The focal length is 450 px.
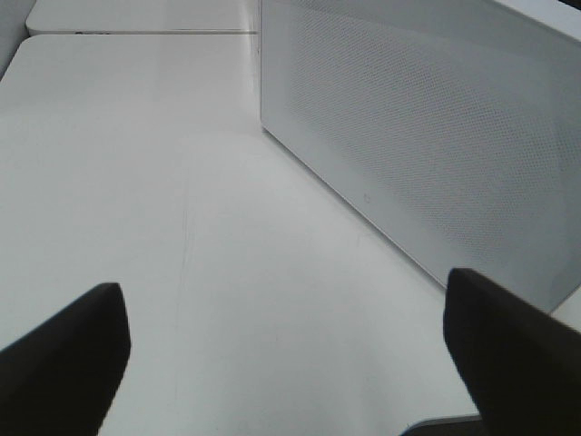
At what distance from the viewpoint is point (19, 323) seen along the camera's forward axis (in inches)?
14.79

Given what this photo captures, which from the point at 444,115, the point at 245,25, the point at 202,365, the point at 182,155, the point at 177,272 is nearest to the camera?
the point at 444,115

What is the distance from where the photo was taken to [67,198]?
467 mm

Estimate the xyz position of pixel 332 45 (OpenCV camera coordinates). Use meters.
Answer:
(0.037, -0.127, 0.375)

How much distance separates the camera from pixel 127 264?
1.367 feet

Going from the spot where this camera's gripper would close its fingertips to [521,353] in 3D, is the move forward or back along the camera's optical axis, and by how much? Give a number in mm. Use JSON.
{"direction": "back", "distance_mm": 33}

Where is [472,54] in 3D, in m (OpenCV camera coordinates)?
(0.113, -0.088, 0.278)

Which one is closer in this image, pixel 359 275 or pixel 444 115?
pixel 444 115

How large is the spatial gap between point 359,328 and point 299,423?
0.091 meters

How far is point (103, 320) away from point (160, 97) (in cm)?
52.1

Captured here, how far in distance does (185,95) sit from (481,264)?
1.362 feet

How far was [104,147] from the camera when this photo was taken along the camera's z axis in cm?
51.9

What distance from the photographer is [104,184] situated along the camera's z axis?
0.481 m

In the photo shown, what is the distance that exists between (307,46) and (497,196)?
0.680 feet

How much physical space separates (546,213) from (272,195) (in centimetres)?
26.5

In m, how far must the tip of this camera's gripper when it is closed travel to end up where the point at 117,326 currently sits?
0.044

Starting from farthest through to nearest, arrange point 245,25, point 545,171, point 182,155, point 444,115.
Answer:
point 245,25 → point 182,155 → point 444,115 → point 545,171

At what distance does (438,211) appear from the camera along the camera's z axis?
362 millimetres

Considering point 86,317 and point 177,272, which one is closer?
point 86,317

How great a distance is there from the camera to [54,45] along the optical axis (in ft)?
2.158

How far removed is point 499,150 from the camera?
292 mm

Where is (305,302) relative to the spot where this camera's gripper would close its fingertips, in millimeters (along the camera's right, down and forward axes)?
(15, 61, 276)

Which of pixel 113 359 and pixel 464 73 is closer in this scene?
pixel 113 359

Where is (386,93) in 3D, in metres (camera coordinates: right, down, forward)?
(0.076, -0.082, 0.350)

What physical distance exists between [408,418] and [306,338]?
96 millimetres

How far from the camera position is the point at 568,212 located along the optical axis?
0.272 metres

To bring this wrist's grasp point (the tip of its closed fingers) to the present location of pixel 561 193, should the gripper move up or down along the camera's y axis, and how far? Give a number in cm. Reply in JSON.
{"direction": "up", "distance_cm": 3.4}
